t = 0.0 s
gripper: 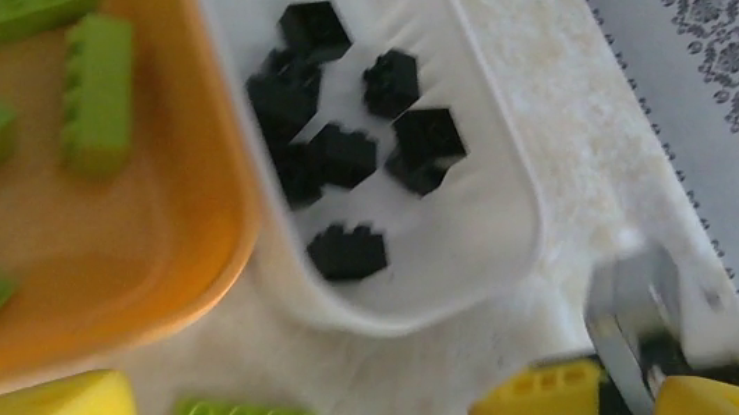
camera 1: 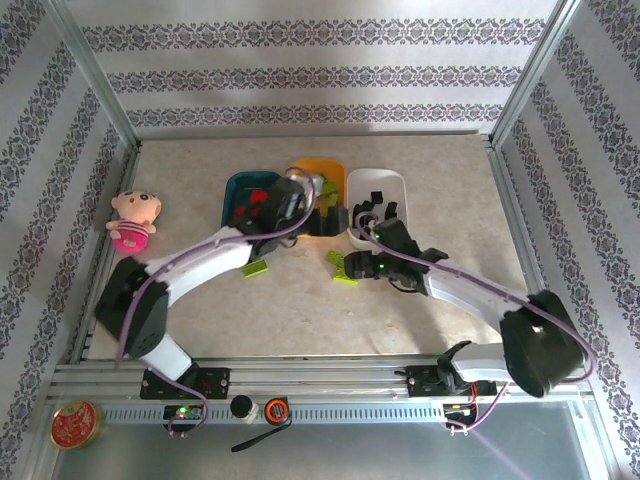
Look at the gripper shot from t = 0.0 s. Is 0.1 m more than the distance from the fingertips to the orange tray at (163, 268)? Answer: no
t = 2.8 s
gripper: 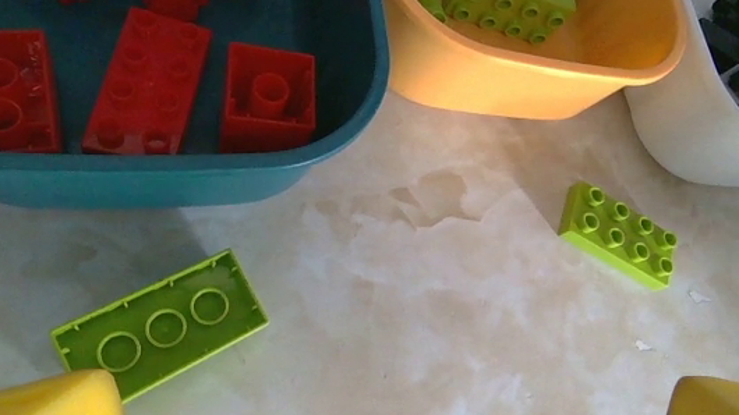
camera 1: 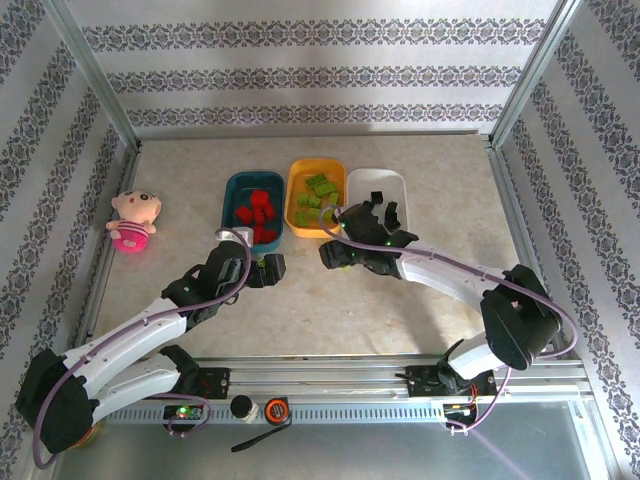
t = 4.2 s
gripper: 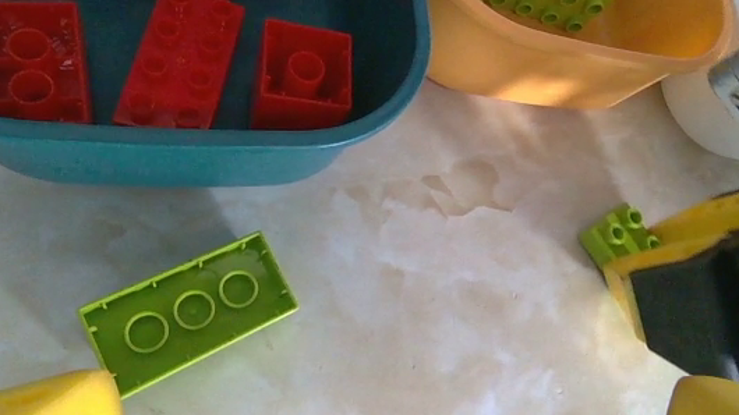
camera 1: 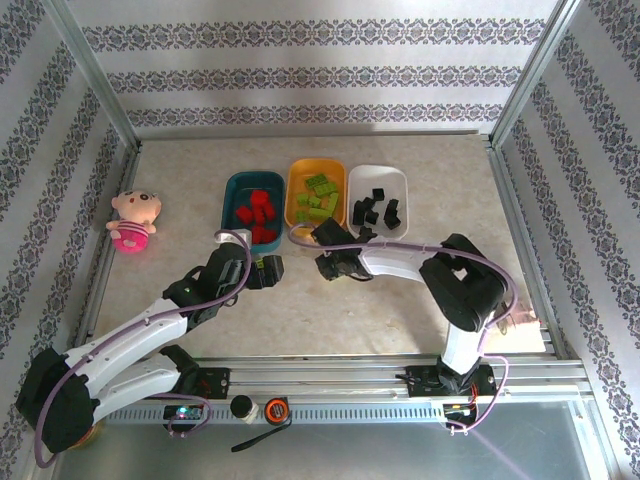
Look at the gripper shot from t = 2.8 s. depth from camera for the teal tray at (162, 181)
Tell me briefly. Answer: Somewhere near 0.162 m.
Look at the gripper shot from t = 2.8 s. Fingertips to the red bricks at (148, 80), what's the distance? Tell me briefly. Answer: The red bricks at (148, 80) is 0.166 m away.
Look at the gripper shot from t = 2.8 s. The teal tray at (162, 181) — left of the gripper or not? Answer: yes
